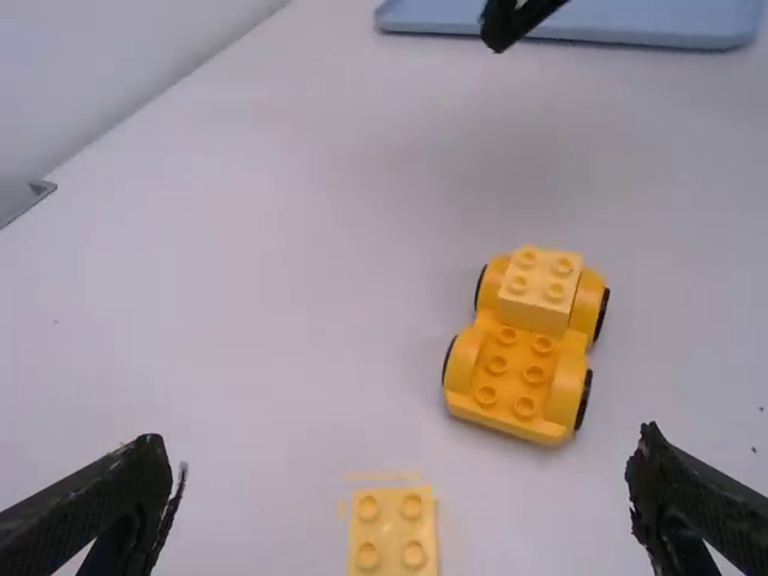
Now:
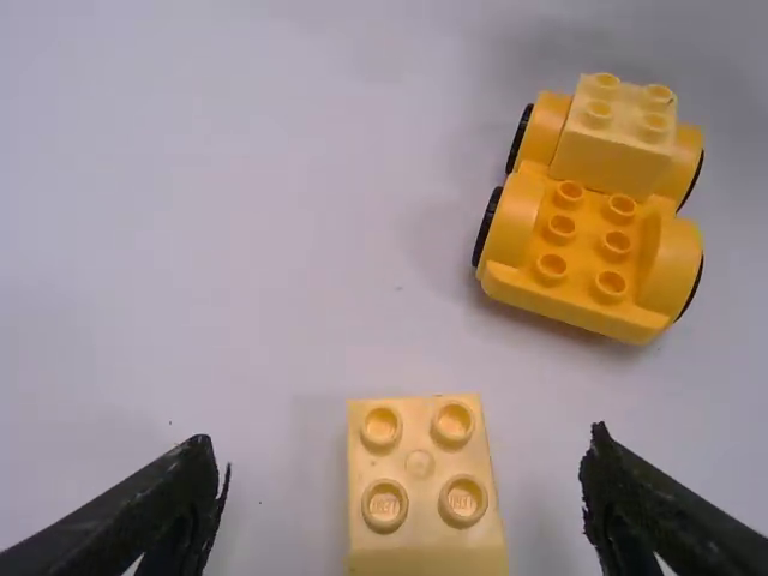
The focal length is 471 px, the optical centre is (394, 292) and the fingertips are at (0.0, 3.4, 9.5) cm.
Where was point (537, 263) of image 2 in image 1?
[476, 393]
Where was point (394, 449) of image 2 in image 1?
[376, 521]
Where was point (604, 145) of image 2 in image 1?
[523, 306]
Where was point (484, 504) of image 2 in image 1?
[426, 557]
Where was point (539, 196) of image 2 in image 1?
[479, 344]
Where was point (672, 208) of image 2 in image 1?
[586, 338]
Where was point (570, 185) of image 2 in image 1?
[508, 330]
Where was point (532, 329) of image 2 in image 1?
[485, 433]
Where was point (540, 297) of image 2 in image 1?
[480, 415]
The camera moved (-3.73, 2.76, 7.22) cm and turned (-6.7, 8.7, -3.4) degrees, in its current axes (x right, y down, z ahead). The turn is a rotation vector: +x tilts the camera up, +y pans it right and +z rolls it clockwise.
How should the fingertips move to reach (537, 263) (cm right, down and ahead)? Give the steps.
Match in image 1: (476, 393)
Lens distortion: small
Corrected for the turn = (476, 393) rotated by (6.7, -8.7, 3.4) degrees = (399, 338)
Shift in x = 399 - 537 = -138 px
Pixels from centre = 399 - 394 = 5 px
Depth = (focal length × move right - pixels from centre × move ahead) / shift = (471 × (-3.73) - 5 × 7.22) / (-138) = (-1756.83 - 36.1) / (-138) = -1792.93 / (-138) = 13.0 cm
Right of the camera = (x - centre x) × depth / focal length = (537 - 394) × 13.0 / 471 = 3.9 cm
Down from the camera = (y - centre y) × depth / focal length = (263 - 292) × 13.0 / 471 = -0.8 cm
Offset = (right, down, depth) - fingertips = (3.9, -0.8, 13.0) - (0.0, 3.4, 9.5) = (3.9, -4.2, 3.5) cm
Would the fingertips close on that exact spot? no
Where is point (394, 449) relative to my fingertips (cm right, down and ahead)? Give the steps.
Match in image 1: (376, 521)
Lens distortion: small
Corrected for the turn = (376, 521) rotated by (6.7, -8.7, 3.4) degrees = (294, 456)
Shift in x = 294 - 394 = -100 px
Pixels from centre = 294 - 394 = -100 px
Depth = (focal length × move right - pixels from centre × move ahead) / shift = (471 × (-3.73) - (-100) × 7.22) / (-100) = (-1756.83 - (-722)) / (-100) = -1034.83 / (-100) = 10.3 cm
Right of the camera = (x - centre x) × depth / focal length = (394 - 394) × 10.3 / 471 = 0.0 cm
Down from the camera = (y - centre y) × depth / focal length = (449 - 292) × 10.3 / 471 = 3.4 cm
Offset = (right, down, depth) - fingertips = (0.0, 3.4, 10.3) - (0.0, 3.4, 9.5) = (0.0, 0.0, 0.8) cm
Would the fingertips close on that exact spot? maybe
